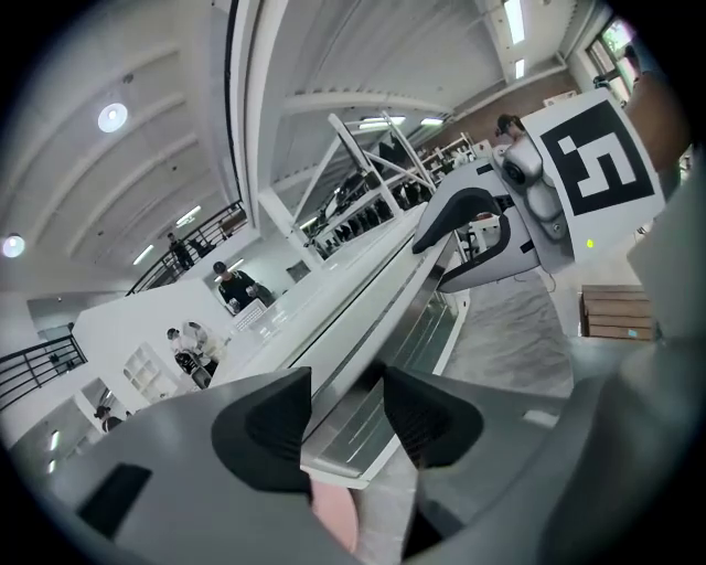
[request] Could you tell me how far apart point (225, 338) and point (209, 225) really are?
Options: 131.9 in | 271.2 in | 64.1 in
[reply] 131.9 in
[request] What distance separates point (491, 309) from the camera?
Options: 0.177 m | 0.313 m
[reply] 0.313 m
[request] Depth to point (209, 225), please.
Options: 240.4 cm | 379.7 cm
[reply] 379.7 cm
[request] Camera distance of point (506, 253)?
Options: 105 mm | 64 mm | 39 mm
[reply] 105 mm
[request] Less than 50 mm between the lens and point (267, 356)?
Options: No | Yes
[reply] No
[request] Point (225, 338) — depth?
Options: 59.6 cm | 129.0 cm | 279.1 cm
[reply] 279.1 cm
